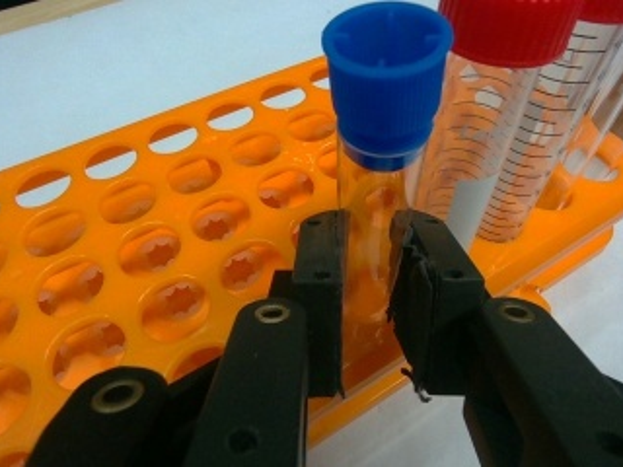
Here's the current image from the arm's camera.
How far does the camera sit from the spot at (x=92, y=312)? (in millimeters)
Maybe 115 millimeters.
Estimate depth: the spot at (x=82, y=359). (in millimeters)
It's 113 millimeters away.
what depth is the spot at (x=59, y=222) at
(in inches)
About 5.4 inches from the camera.
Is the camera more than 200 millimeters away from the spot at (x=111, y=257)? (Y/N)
N.
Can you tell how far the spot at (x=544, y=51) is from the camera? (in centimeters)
That's 6.0 centimeters.
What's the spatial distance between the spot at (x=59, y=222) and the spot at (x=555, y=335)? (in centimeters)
Looks like 14.1 centimeters.
